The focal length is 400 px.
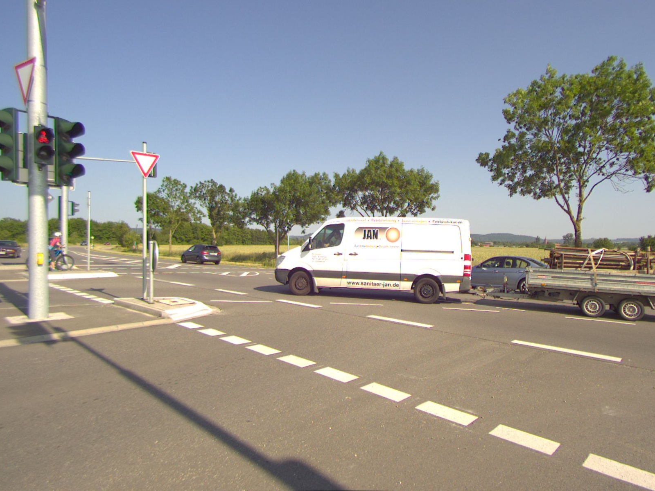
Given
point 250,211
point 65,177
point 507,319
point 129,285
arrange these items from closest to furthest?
1. point 65,177
2. point 507,319
3. point 129,285
4. point 250,211

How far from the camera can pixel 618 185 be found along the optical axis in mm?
21370

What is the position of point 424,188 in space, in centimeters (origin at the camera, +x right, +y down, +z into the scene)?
(820, -461, 3352)

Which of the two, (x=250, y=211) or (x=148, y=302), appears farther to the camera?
(x=250, y=211)

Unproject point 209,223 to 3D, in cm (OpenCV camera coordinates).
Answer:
(-1555, -284, 5439)

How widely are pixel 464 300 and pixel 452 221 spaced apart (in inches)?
87.0

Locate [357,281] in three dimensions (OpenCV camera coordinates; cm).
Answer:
(87, 98, 1141)

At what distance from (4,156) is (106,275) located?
9683 millimetres

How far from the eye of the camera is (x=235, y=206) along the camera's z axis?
47016 mm

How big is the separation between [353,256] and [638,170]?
21888 millimetres

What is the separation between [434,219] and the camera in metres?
11.0

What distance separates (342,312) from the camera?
28.0 ft

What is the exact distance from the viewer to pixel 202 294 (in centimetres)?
1061

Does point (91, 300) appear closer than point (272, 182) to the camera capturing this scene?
Yes

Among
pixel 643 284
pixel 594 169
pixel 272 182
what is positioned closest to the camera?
pixel 643 284

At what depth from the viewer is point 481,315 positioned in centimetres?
867

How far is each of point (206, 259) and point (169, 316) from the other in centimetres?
2501

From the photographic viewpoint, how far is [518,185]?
89.3 ft

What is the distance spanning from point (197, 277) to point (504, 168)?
21.3 metres

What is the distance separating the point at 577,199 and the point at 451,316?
19790 mm

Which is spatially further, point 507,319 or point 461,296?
point 461,296

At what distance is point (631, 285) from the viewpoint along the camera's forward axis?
29.5ft

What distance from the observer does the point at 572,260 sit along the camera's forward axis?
33.0 feet
